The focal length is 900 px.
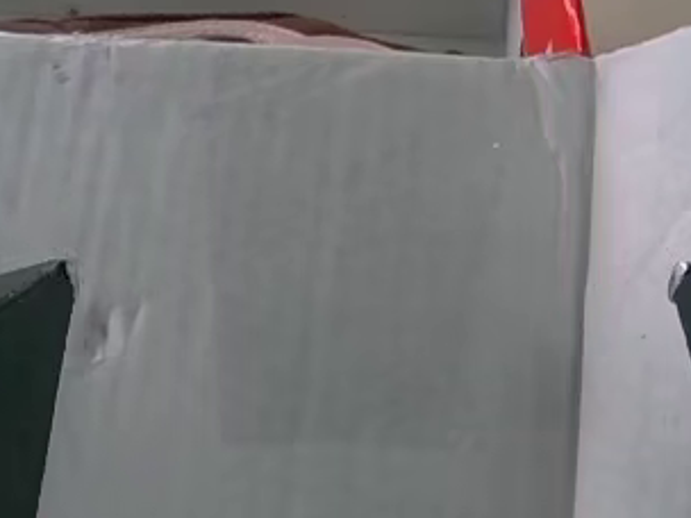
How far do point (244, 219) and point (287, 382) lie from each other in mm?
20

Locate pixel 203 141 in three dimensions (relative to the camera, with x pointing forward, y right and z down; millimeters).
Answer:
(107, -17, -14)

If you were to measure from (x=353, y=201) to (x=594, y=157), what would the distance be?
28 mm

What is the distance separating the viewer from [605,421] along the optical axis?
3.77 inches

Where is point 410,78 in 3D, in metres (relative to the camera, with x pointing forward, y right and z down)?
(0.109, 0.008, -0.022)

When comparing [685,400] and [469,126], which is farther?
[469,126]

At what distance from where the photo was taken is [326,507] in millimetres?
97

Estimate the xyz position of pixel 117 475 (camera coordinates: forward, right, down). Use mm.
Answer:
(98, -25, 24)

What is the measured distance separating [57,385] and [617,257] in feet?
0.209

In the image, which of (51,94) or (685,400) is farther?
(51,94)

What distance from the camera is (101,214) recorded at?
0.105m

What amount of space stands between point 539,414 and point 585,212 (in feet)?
0.078

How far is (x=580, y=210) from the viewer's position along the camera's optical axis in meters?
0.104

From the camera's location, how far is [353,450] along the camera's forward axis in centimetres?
9.9

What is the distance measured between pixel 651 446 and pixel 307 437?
0.035 meters

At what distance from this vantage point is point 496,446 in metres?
0.099

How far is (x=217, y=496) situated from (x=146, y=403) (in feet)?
0.043

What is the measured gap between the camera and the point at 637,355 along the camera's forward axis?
93mm

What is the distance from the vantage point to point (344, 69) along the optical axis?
0.358 feet

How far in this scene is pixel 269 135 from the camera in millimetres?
107
